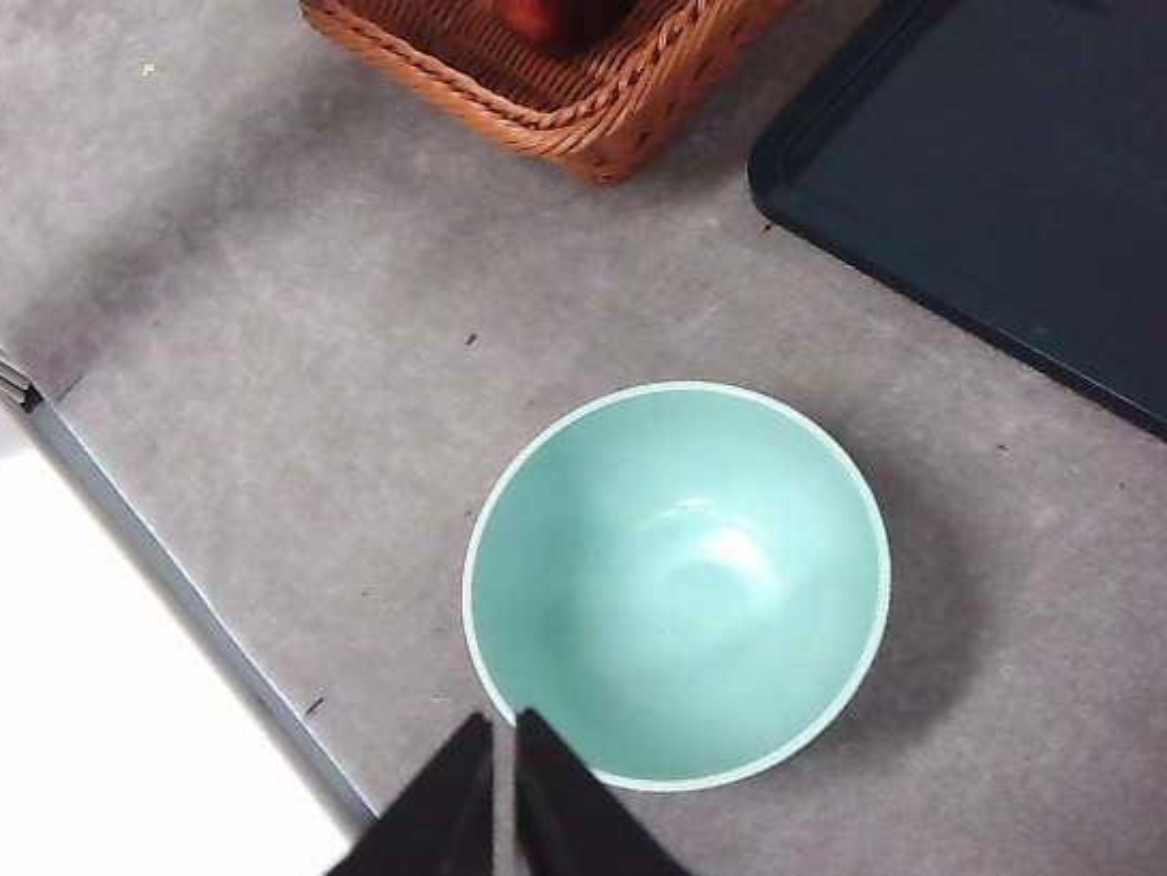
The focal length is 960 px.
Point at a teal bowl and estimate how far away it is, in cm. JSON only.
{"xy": [675, 585], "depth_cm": 32.3}
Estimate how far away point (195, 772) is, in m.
0.361
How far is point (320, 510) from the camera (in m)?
0.390
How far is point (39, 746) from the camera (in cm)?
39.1
